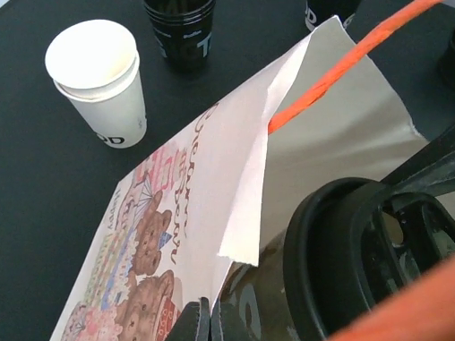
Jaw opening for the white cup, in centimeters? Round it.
8 cm

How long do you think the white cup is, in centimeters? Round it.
13 cm

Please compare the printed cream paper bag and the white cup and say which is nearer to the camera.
the printed cream paper bag

